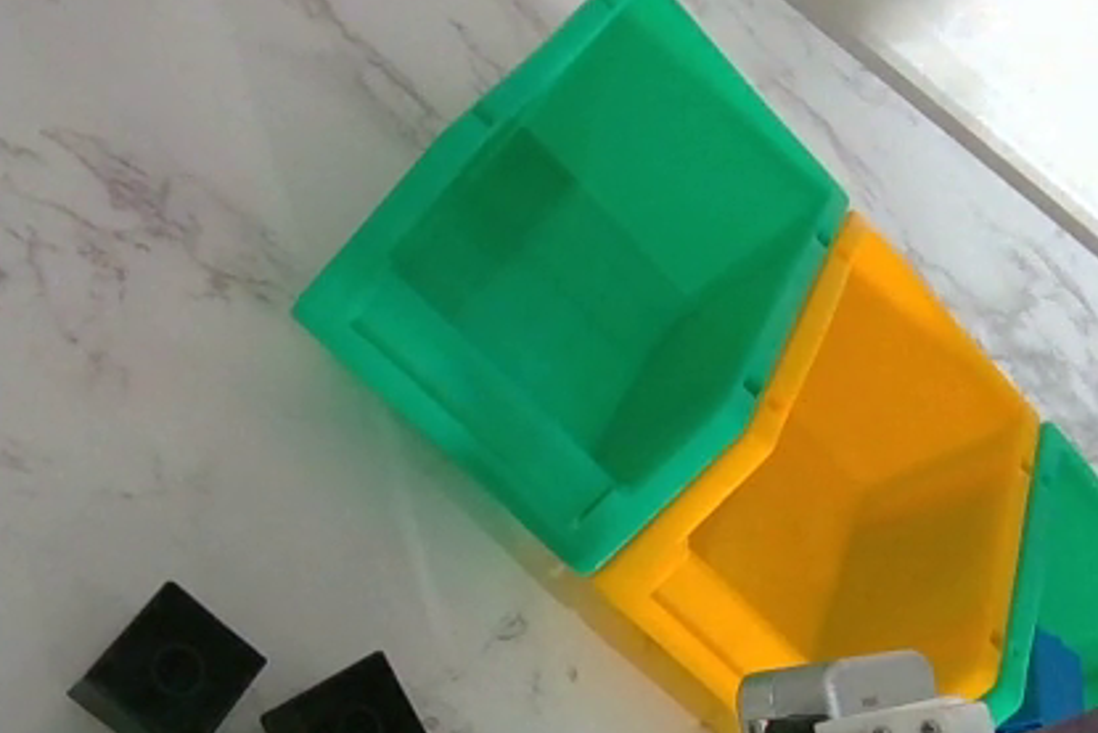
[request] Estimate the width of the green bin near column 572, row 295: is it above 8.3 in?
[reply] Nope.
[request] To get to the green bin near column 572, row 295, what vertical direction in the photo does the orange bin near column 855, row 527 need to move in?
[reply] up
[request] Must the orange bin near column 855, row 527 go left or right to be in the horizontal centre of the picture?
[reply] left
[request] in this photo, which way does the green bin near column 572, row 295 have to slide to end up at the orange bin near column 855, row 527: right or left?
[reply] right
